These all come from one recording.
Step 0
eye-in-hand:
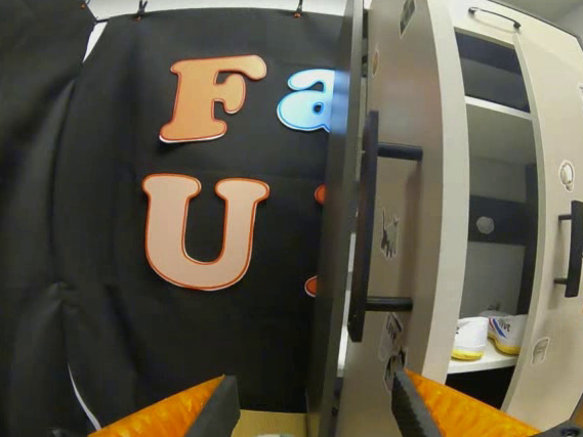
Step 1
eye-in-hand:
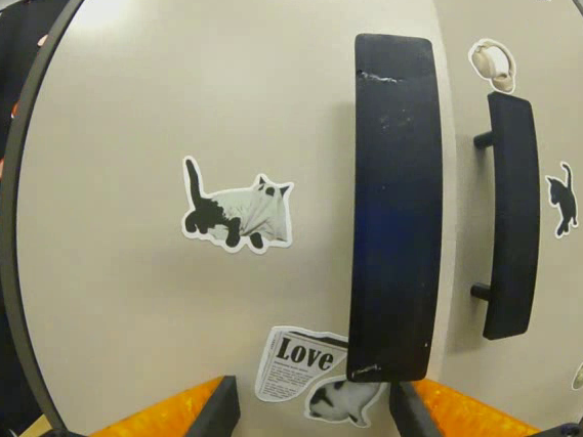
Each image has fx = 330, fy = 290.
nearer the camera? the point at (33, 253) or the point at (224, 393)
point at (224, 393)

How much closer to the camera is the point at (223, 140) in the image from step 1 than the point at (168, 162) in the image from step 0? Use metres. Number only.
0.532

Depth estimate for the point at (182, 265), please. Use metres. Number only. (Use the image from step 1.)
0.160

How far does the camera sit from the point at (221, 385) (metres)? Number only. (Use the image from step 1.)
0.128

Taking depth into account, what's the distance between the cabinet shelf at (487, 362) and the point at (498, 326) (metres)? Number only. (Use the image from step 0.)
0.080

